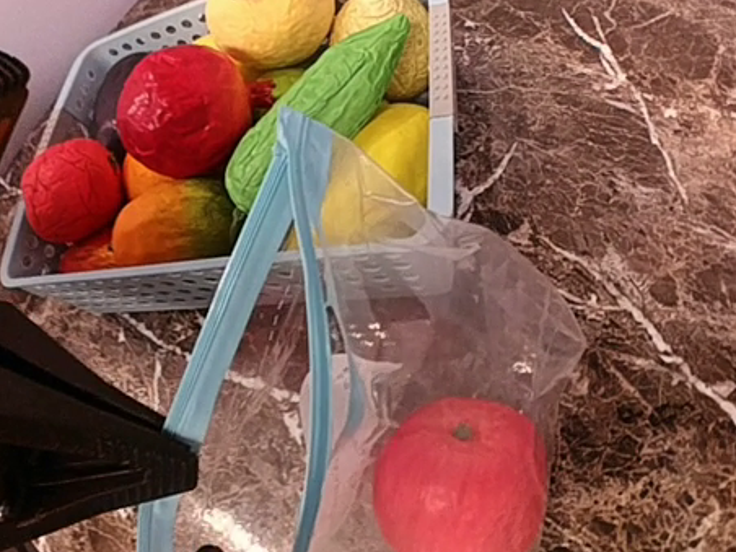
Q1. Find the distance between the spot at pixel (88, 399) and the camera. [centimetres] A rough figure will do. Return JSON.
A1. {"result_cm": 14}

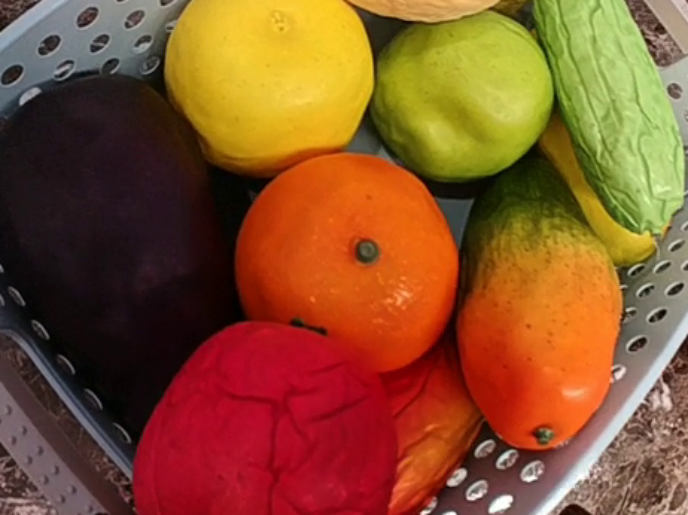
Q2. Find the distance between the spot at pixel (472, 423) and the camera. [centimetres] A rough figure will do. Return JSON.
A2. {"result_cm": 17}

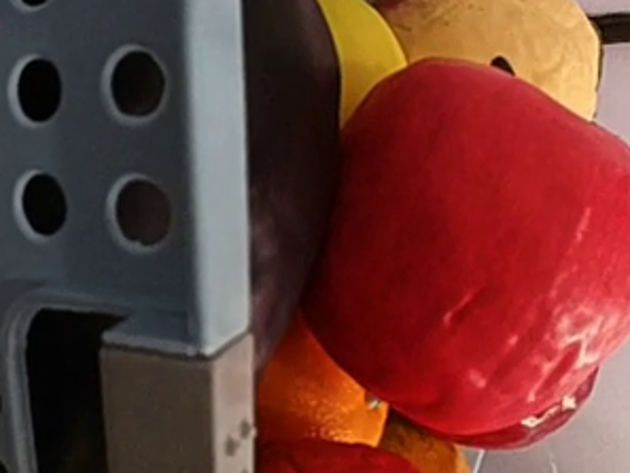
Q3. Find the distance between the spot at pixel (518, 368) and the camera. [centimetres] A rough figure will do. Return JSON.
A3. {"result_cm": 11}

